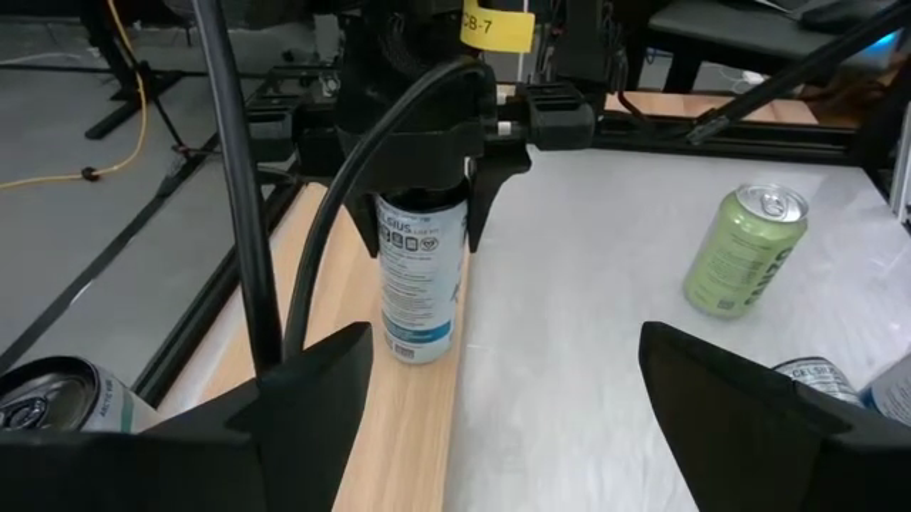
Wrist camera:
Tell which is farther away: the green can at (x=757, y=229) or the label at (x=498, y=30).
Answer:
the green can
Quick check: width of the green can at (x=757, y=229)?
Answer:
2.6 inches
For this image, determine the depth of the silver can at (x=814, y=371).
Answer:
13.3 inches
